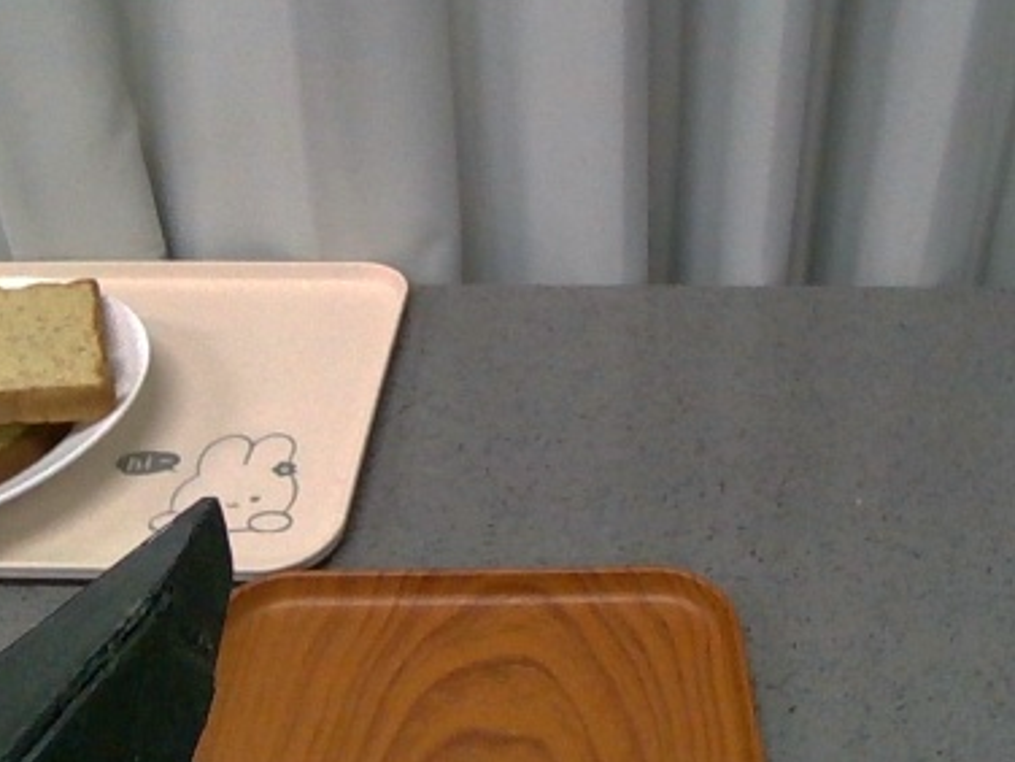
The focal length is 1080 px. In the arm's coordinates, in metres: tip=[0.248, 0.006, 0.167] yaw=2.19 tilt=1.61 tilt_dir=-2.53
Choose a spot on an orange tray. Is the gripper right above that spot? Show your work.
Orange tray: at (498, 744)
Where the gripper would land: below the picture
Gap right in the picture ~ -0.040 m
Gap up in the picture ~ 0.198 m
Picture right, in the arm's axes = (cos(yaw), sin(yaw)) = (cos(2.19), sin(2.19)) = (-0.580, 0.814)
Picture up, in the arm's axes = (-sin(yaw), cos(yaw)) = (-0.814, -0.580)
Move = gap right * picture right + gap up * picture up = -0.040 * (-0.580, 0.814) + 0.198 * (-0.814, -0.580) = (-0.138, -0.147) m
Goal = tip + move = (0.248, 0.006) + (-0.138, -0.147) = (0.110, -0.141) m
Length of the move = sqrt((-0.138)**2 + (-0.147)**2) = 0.202 m
Lined up (within 0.02 m)? 0.202 >= 0.02, so no
